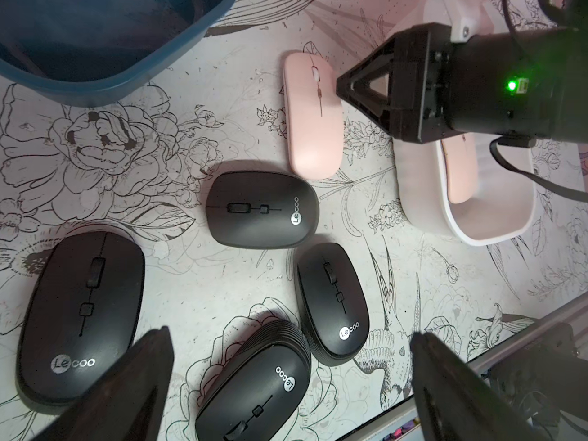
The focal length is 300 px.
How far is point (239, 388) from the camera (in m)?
0.211
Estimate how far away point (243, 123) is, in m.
0.262
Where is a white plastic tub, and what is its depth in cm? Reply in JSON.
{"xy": [494, 217], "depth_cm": 34.9}
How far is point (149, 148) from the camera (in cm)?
22.6
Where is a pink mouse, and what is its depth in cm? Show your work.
Position in the image: (314, 110)
Edges: (309, 53), (319, 179)
Apparent span = sqrt((319 - 309)^2 + (179 - 53)^2) = 126 px
Physical span ≈ 11.4 cm
Depth = focal length * physical span / apparent span = 300 * 11.4 / 126 = 27.1 cm
